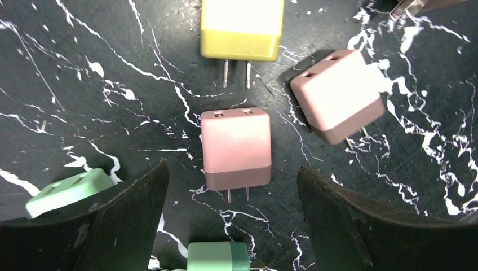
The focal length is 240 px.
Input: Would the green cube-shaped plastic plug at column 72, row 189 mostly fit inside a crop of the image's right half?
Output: no
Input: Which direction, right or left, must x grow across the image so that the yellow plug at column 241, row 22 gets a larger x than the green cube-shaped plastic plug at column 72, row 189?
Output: right
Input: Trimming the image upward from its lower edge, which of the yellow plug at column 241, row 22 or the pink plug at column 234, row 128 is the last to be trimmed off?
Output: the yellow plug
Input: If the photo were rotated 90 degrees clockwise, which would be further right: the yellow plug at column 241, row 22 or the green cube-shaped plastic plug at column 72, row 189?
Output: the yellow plug
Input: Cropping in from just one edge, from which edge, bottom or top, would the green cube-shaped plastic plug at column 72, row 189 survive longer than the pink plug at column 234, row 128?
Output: top
